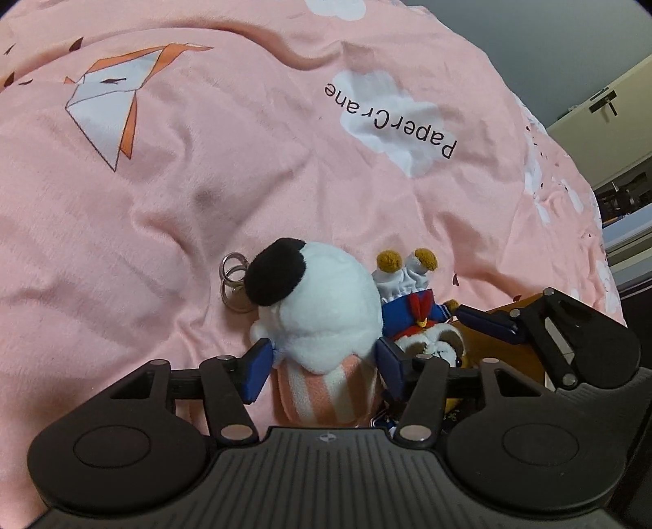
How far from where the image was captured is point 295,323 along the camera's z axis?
13.9 centimetres

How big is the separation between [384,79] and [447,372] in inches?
13.33

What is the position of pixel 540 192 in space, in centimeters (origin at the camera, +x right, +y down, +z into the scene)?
(45.0, -16.9, 51.2)

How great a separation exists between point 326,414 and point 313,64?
0.329 m

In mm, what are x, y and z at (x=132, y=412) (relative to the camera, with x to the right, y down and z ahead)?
(-49, 35, 59)

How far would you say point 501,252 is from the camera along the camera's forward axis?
31.9 cm

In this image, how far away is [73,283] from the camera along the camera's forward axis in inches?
3.63

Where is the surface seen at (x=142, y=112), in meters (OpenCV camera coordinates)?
(-0.102, -0.088, 0.128)

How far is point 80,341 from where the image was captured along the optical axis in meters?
0.092

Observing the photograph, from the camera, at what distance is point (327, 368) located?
13.8cm

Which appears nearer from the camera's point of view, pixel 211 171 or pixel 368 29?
pixel 211 171

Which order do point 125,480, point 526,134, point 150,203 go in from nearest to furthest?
point 125,480
point 150,203
point 526,134

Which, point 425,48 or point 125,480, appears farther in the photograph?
point 425,48

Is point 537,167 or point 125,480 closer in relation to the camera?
point 125,480

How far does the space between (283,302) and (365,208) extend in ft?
0.526

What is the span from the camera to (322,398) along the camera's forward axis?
0.452 ft

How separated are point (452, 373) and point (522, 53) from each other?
205.0 centimetres

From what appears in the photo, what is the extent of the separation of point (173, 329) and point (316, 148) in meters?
0.174

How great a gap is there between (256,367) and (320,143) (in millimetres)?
194

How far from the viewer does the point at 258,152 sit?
18.1cm

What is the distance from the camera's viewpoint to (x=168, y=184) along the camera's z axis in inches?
5.29

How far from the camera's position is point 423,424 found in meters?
0.064

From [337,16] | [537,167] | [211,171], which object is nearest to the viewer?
[211,171]
